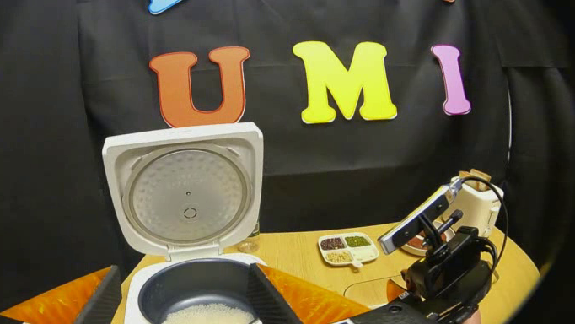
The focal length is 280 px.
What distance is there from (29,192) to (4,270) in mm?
286

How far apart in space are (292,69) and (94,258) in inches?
38.15

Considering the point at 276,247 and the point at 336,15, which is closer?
the point at 276,247

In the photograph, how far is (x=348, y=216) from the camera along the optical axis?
0.903m

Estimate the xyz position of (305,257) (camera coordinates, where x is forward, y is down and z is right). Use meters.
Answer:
(0.649, 0.270, 0.061)

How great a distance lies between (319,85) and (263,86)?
0.181 meters

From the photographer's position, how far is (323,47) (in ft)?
2.651

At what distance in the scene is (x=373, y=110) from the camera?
85.7 cm

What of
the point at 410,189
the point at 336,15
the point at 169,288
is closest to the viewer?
the point at 169,288

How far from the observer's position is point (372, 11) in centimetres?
80.8

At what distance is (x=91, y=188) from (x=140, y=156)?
57.3 centimetres

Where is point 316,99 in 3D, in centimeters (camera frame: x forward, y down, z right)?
(83.2, -21.6, 10.0)

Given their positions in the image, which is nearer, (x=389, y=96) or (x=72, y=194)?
(x=72, y=194)

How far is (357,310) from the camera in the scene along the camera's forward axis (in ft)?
0.326

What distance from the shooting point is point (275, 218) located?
2.833ft

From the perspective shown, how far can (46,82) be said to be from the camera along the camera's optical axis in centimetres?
51.6

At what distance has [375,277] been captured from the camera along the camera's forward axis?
55.0 cm

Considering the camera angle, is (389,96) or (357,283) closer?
(357,283)

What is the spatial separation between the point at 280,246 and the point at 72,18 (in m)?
1.079

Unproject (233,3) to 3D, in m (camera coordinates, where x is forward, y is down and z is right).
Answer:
(0.743, -0.593, -0.130)

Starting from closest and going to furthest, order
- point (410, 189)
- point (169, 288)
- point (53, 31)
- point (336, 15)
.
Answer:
1. point (169, 288)
2. point (53, 31)
3. point (336, 15)
4. point (410, 189)

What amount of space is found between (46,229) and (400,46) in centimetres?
133.6

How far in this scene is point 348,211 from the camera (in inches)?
35.41
